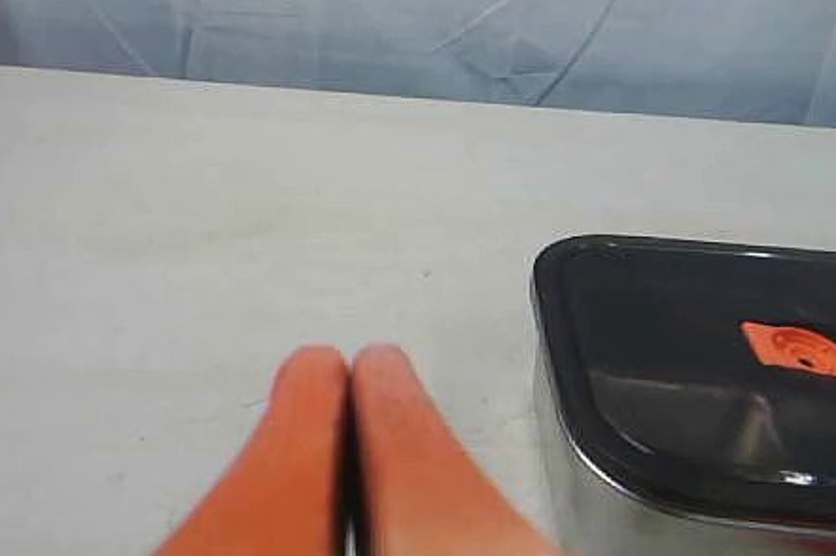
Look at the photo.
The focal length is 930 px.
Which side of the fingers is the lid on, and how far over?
Right 13.5 centimetres
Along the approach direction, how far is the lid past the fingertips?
About 17.3 centimetres
